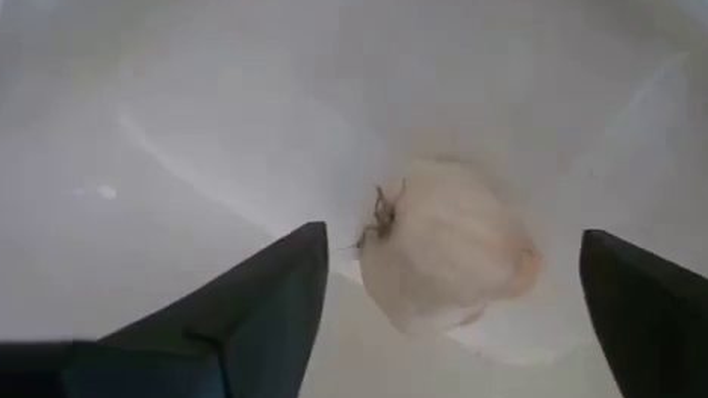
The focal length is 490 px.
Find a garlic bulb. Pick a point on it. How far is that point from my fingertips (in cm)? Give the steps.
Where the fingertips would meet: at (460, 244), depth ≈ 10.9 cm
Garlic bulb: at (450, 254), depth ≈ 13.7 cm
Ahead = object depth - fingertip depth = 13.7 - 10.9 = 2.8 cm
Right of the fingertips ≈ 0.0 cm
Down from the fingertips ≈ 0.8 cm
Distance = √(ahead² + right² + down²) = √(2.8² + 0.0² + 0.8²) = 2.9 cm
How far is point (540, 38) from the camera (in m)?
0.129
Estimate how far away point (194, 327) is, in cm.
6.1
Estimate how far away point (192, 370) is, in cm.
5.1
